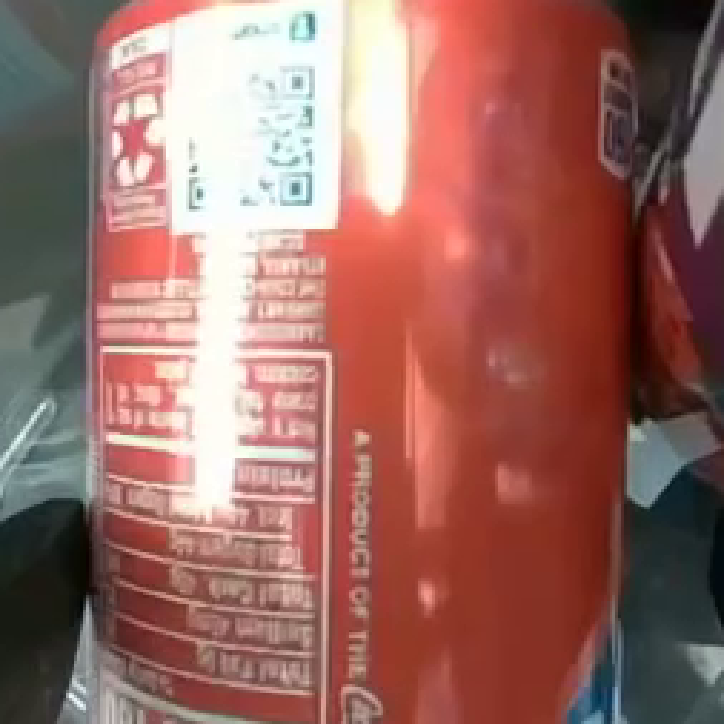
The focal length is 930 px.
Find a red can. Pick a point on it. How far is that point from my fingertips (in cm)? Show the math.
Where the fingertips would meet: at (404, 539), depth: about 10.9 cm
Red can: at (364, 90), depth: about 8.1 cm
Ahead = object depth - fingertip depth = 8.1 - 10.9 = -2.8 cm
Right of the fingertips: about -0.6 cm
Down from the fingertips: about -4.4 cm
Distance = sqrt(ahead^2 + right^2 + down^2) = sqrt((-2.8)^2 + (-0.6)^2 + (-4.4)^2) = 5.2 cm
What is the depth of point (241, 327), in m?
0.084
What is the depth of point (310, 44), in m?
0.081
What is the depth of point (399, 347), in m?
0.082
